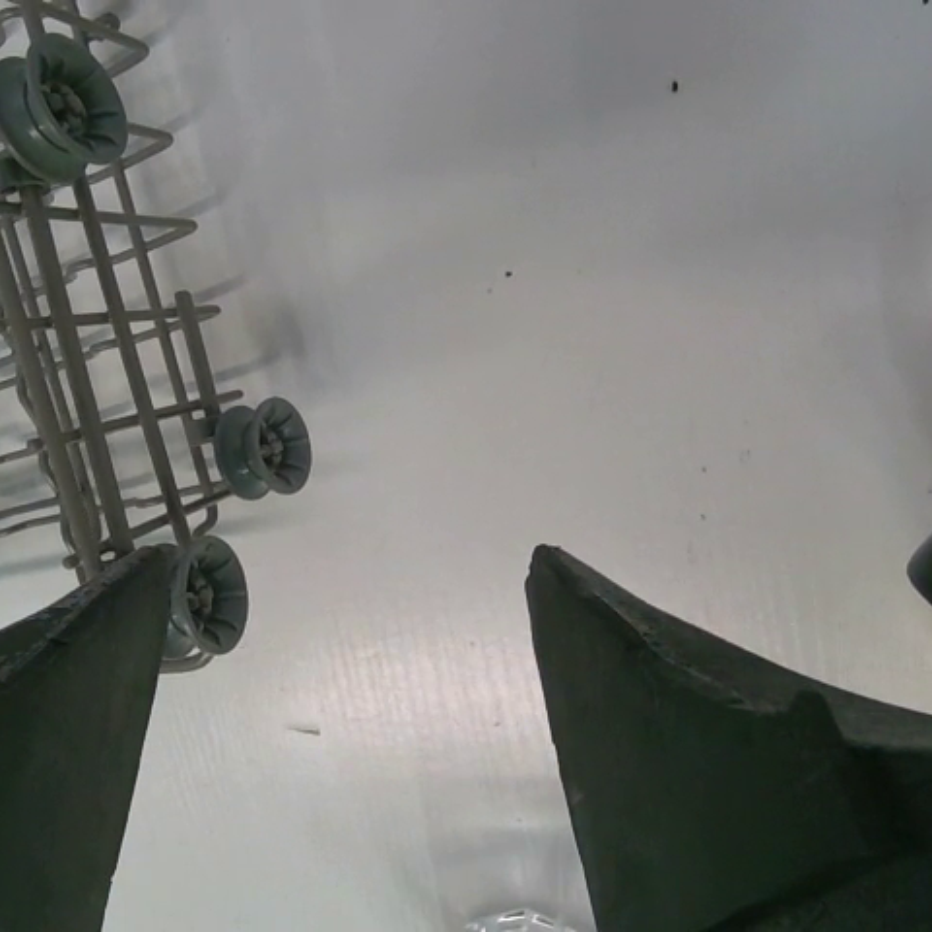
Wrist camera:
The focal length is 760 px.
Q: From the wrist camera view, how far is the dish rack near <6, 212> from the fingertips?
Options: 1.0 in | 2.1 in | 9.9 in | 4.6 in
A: 4.6 in
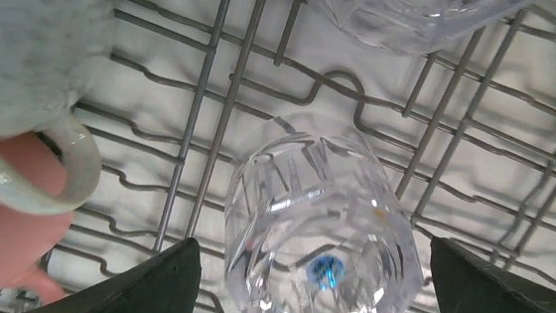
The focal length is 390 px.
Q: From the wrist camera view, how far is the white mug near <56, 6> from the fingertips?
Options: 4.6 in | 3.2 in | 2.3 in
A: 4.6 in
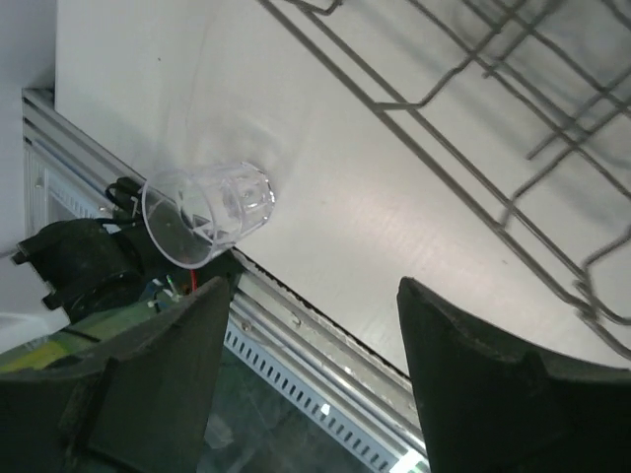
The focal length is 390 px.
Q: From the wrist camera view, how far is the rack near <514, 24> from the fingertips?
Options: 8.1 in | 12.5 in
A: 8.1 in
